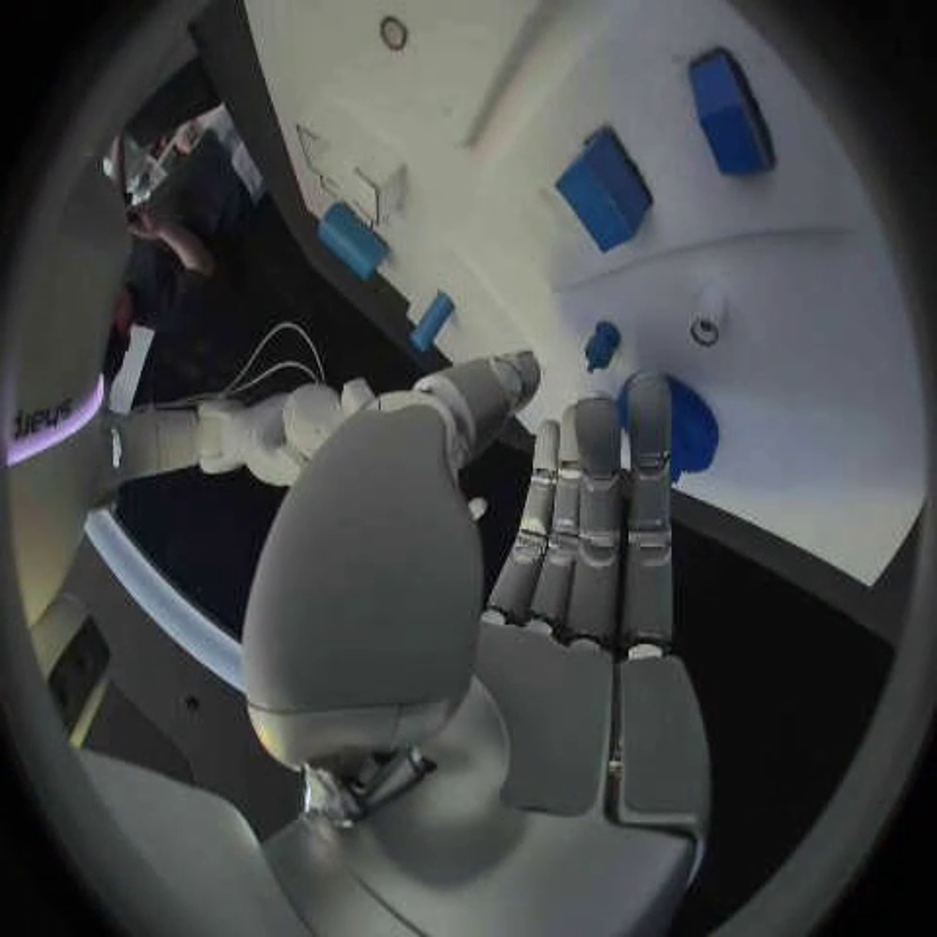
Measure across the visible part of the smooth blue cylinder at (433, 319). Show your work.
Physical span ≈ 3.6 cm
Edges: (417, 345), (447, 298)
Span in the image = √((447 - 417)² + (345 - 298)²) = 56 px
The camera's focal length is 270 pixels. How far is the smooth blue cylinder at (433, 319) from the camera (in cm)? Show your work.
Distance from the camera = focal length × physical span / span in the image = 270 × 3.6 / 56 = 17.4 cm
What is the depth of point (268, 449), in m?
0.307
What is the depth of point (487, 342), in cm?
20.9
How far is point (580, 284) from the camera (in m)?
0.101
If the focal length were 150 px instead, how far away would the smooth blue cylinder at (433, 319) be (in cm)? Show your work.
Distance from the camera = focal length × physical span / span in the image = 150 × 3.6 / 56 = 9.6 cm
